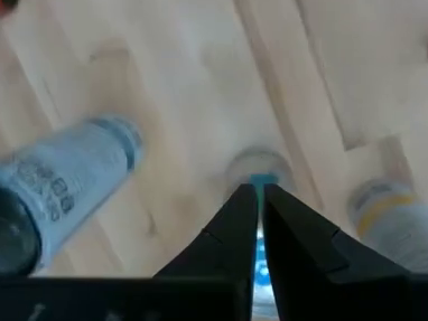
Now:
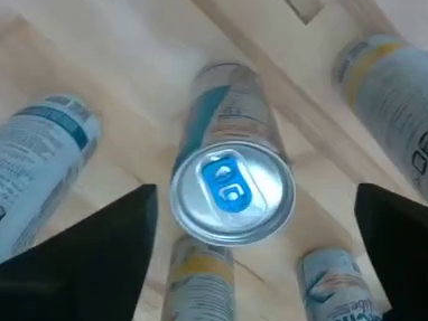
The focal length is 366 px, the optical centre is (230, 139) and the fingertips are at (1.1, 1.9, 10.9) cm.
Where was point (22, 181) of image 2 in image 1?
[89, 183]
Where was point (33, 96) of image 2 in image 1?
[99, 109]
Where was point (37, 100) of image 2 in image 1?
[104, 114]
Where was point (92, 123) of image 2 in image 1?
[140, 152]
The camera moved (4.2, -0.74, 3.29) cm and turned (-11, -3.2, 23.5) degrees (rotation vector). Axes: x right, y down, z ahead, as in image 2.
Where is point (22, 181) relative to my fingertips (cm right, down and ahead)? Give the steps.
Match in image 1: (89, 183)
Lens distortion: small
Without the rotation = (89, 183) rotated by (11, 3.2, -23.5) degrees = (128, 161)
Disparity in x = 128 - 22 = 106 px
Pixels from centre = 128 - 230 = -102 px
Depth = (focal length * move right - pixels from centre * move ahead) / disparity = (366 * 4.2 - (-102) * 3.29) / 106 = (1537.2 - (-335.58)) / 106 = 1872.78 / 106 = 17.7 cm
Right of the camera: about -10.2 cm
Down from the camera: about 2.1 cm
From the fingertips = (right, down, depth) - fingertips = (-10.2, 2.1, 17.7) - (1.1, 1.9, 10.9) = (-11.3, 0.2, 6.8) cm
Between the fingers? no
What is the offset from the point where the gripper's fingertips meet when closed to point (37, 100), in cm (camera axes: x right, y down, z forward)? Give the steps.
Match in image 1: (104, 114)
Lens distortion: small
Without the rotation = (104, 114) rotated by (11, 3.2, -23.5) degrees = (110, 94)
Disparity in x = 110 - 37 = 73 px
Pixels from centre = 110 - 230 = -120 px
Depth = (focal length * move right - pixels from centre * move ahead) / disparity = (366 * 4.2 - (-120) * 3.29) / 73 = (1537.2 - (-394.8)) / 73 = 1932 / 73 = 26.5 cm
Right of the camera: about -14.1 cm
Down from the camera: about -2.9 cm
From the fingertips = (right, down, depth) - fingertips = (-14.1, -2.9, 26.5) - (1.1, 1.9, 10.9) = (-15.2, -4.8, 15.6) cm
Between the fingers? no
